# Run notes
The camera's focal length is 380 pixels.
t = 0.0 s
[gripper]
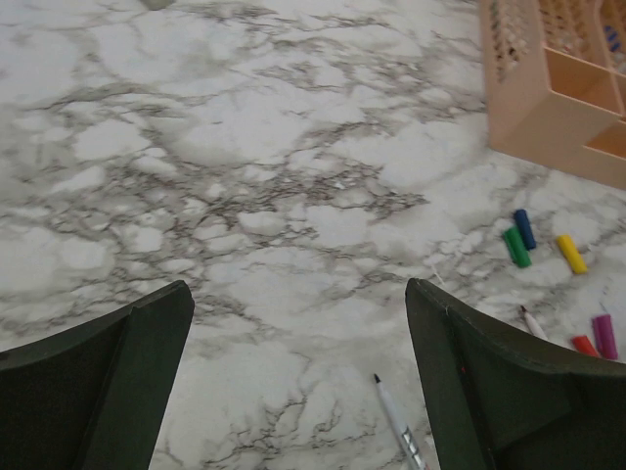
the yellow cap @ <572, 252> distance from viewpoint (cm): 38.1
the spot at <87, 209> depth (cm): 29.2
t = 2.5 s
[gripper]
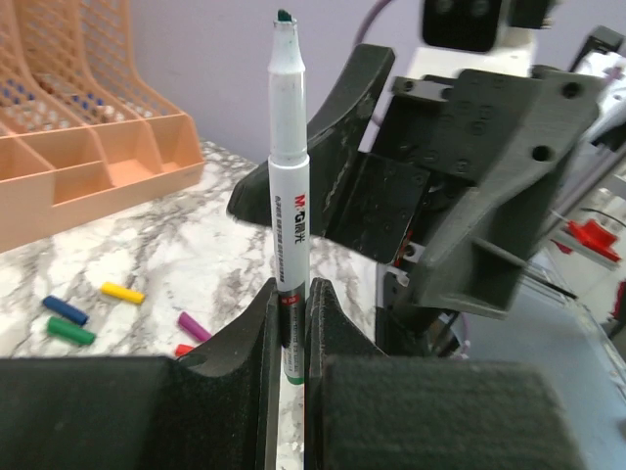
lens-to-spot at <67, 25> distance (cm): 52.3
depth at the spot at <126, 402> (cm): 3.2
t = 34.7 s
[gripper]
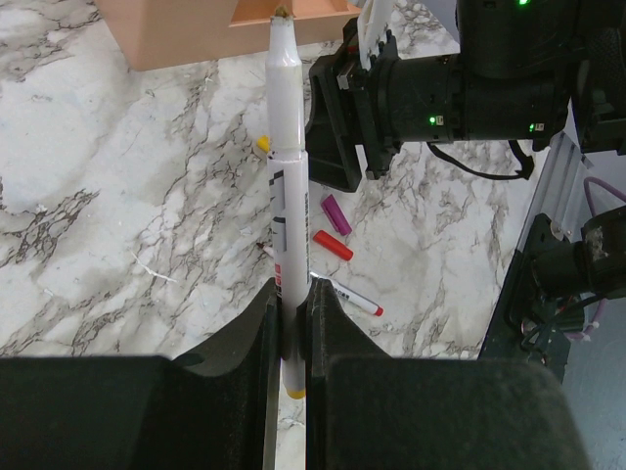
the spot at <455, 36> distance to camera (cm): 61.2
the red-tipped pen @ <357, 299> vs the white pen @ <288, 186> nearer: white pen
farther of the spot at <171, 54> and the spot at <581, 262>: spot at <581, 262>
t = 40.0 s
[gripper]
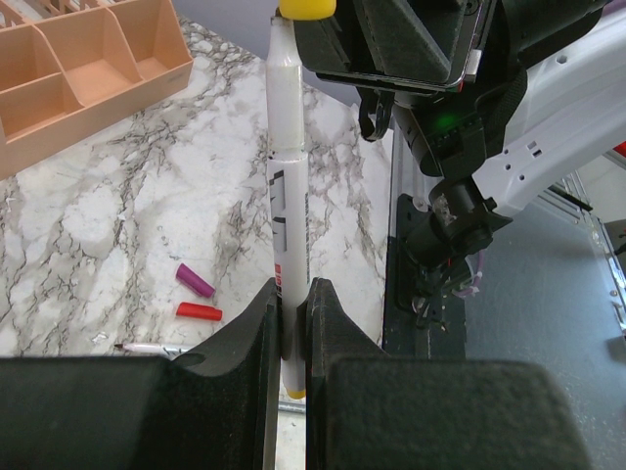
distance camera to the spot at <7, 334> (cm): 28.9
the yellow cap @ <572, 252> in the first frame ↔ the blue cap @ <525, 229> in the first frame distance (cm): 5.4
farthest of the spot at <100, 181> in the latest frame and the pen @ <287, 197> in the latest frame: spot at <100, 181> in the latest frame
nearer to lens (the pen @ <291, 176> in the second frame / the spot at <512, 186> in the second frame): pen @ <291, 176> in the second frame
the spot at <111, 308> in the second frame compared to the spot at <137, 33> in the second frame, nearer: spot at <111, 308> in the second frame
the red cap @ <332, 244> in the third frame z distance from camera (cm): 35.9
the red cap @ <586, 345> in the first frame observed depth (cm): 34.0
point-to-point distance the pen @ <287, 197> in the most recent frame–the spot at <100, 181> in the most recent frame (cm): 36.5
